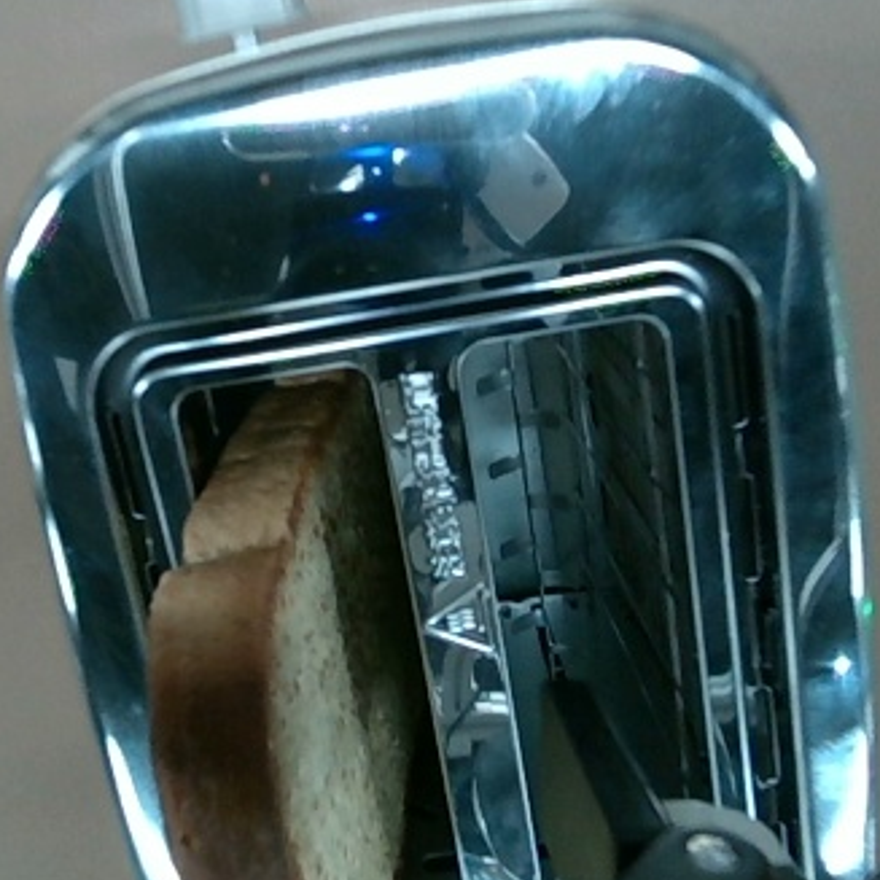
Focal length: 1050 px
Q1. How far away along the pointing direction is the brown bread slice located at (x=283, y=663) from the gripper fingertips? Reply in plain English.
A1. The gripper's remaining advance to be level with the brown bread slice located at (x=283, y=663) is 6 millimetres.

